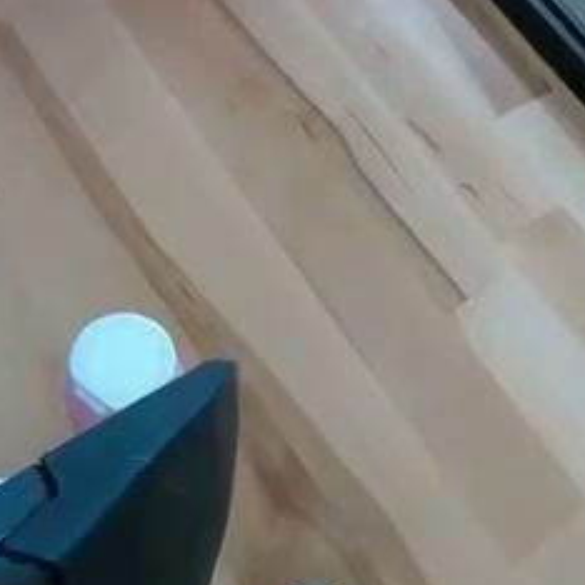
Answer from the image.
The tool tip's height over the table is 20.7 cm.
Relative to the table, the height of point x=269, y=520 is 0.0 cm.
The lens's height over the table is 30.8 cm.
